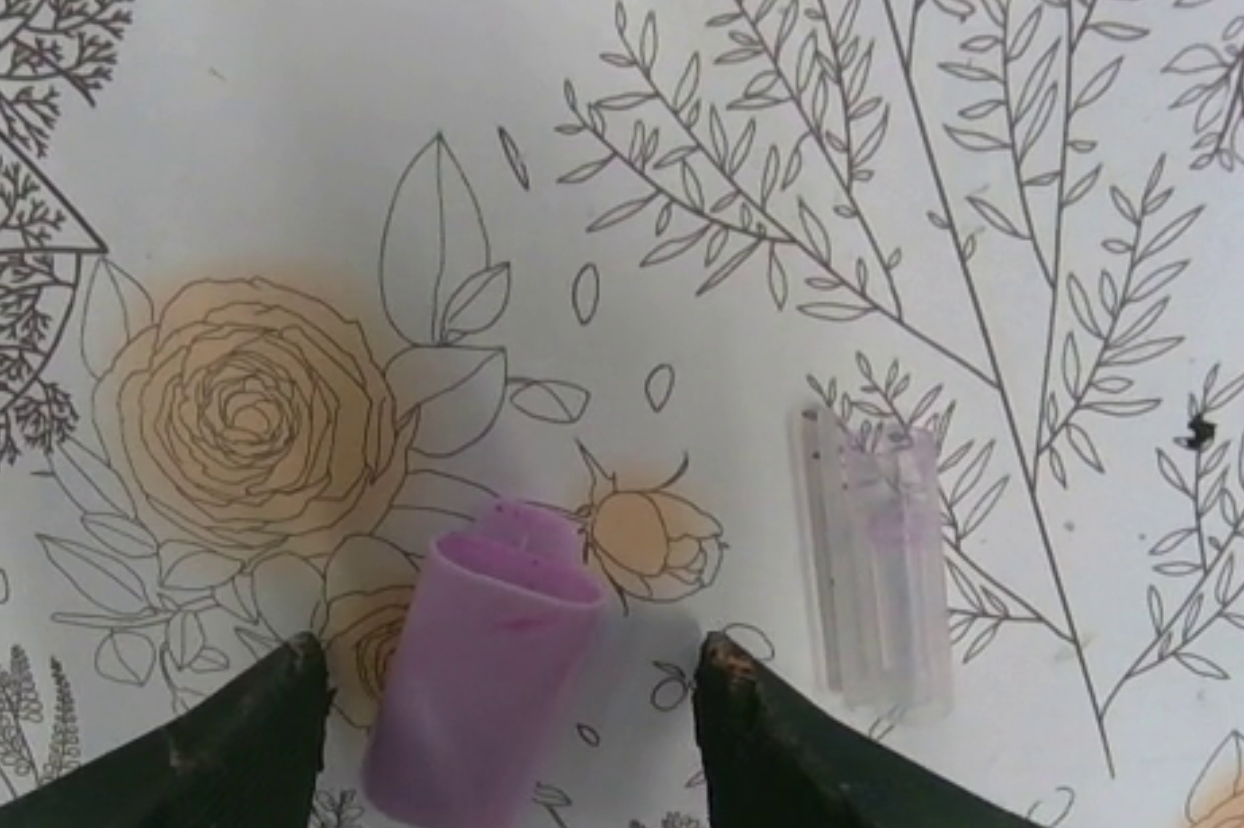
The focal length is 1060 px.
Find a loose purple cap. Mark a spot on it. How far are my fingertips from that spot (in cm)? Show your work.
Where the fingertips would meet: pixel (506, 658), depth ~ 14.9 cm
Loose purple cap: pixel (484, 699), depth ~ 13.6 cm
Forward = object depth - fingertip depth = 13.6 - 14.9 = -1.3 cm
Right of the fingertips ~ -0.3 cm
Down from the fingertips ~ 0.4 cm
Distance = sqrt(forward**2 + right**2 + down**2) = sqrt((-1.3)**2 + (-0.3)**2 + 0.4**2) = 1.4 cm
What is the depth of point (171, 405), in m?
0.142
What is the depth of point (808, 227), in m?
0.132
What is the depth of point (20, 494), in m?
0.147
